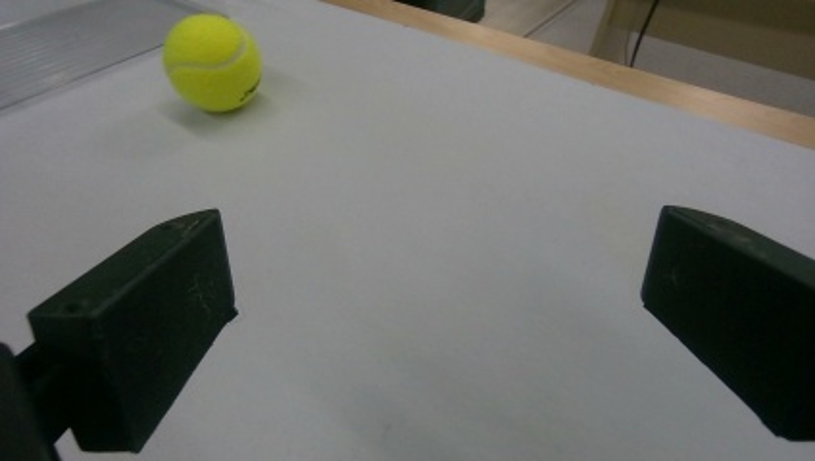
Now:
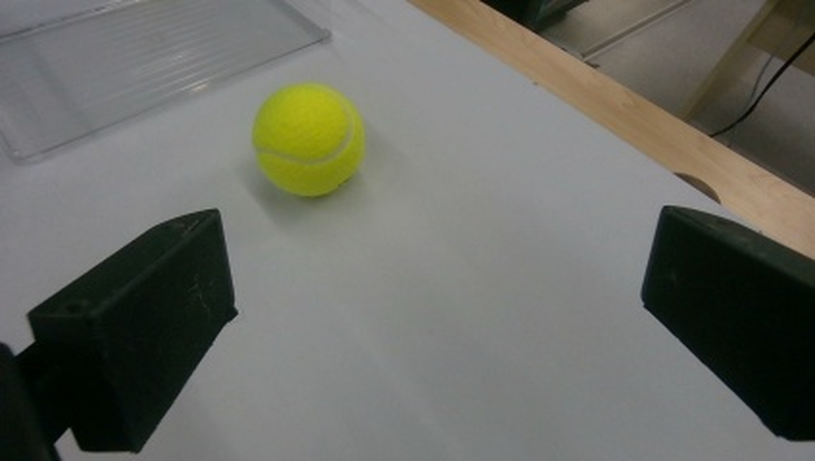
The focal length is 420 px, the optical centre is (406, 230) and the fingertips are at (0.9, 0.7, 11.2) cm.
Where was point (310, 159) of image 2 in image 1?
[213, 63]
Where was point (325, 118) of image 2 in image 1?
[220, 30]
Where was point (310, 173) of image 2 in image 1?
[216, 77]
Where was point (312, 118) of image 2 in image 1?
[209, 30]
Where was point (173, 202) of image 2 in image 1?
[104, 138]
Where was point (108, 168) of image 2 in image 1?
[38, 124]
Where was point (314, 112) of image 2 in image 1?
[210, 26]
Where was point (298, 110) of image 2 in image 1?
[197, 26]
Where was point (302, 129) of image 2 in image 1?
[202, 39]
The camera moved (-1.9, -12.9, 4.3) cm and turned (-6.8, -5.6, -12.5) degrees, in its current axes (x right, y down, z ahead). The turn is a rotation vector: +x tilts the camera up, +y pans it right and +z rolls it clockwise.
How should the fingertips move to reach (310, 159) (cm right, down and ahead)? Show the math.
In image 1: (213, 63)
Lens distortion: small
Without the rotation = (213, 63) rotated by (6.8, 5.6, 12.5) degrees = (297, -26)
Disparity in y = -26 − 159 = -185 px
Pixels from centre = -26 − 230 = -256 px
Depth = (focal length × move down − pixels from centre × move ahead) / disparity = (420 × (-12.9) − (-256) × 4.3) / (-185) = (-5418 − (-1100.8)) / (-185) = -4317.2 / (-185) = 23.3 cm
Right of the camera = (x − centre x) × depth / focal length = (310 − 406) × 23.3 / 420 = -5.3 cm
Down from the camera = (y − centre y) × depth / focal length = (159 − 230) × 23.3 / 420 = -3.9 cm
From the fingertips = (right, down, depth) − fingertips = (-5.3, -3.9, 23.3) − (0.9, 0.7, 11.2) = (-6.2, -4.6, 12.1) cm
If I closed now, would that point be between the fingertips? no
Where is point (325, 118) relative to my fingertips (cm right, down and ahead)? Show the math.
In image 1: (220, 30)
Lens distortion: small
Without the rotation = (220, 30) rotated by (6.8, 5.6, 12.5) degrees = (310, -60)
Disparity in y = -60 − 118 = -178 px
Pixels from centre = -60 − 230 = -290 px
Depth = (focal length × move down − pixels from centre × move ahead) / disparity = (420 × (-12.9) − (-290) × 4.3) / (-178) = (-5418 − (-1247)) / (-178) = -4171 / (-178) = 23.4 cm
Right of the camera = (x − centre x) × depth / focal length = (325 − 406) × 23.4 / 420 = -4.5 cm
Down from the camera = (y − centre y) × depth / focal length = (118 − 230) × 23.4 / 420 = -6.2 cm
From the fingertips = (right, down, depth) − fingertips = (-4.5, -6.2, 23.4) − (0.9, 0.7, 11.2) = (-5.4, -6.9, 12.2) cm
If I closed now, would that point be between the fingertips? no
